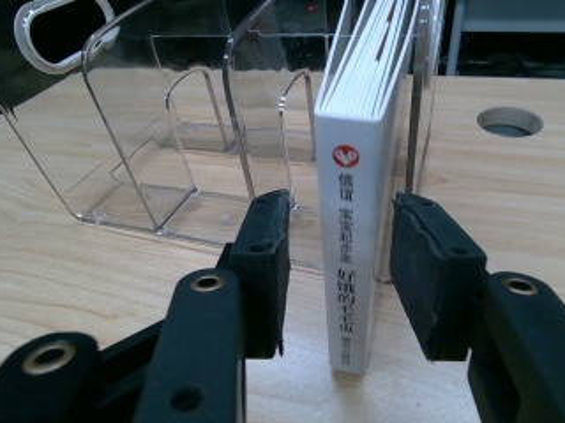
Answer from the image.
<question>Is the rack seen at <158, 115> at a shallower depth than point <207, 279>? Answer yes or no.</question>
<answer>No</answer>
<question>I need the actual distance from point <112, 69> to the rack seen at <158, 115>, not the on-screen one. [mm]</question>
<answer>Approx. 42 millimetres</answer>
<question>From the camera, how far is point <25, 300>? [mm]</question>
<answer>Approx. 245 millimetres</answer>
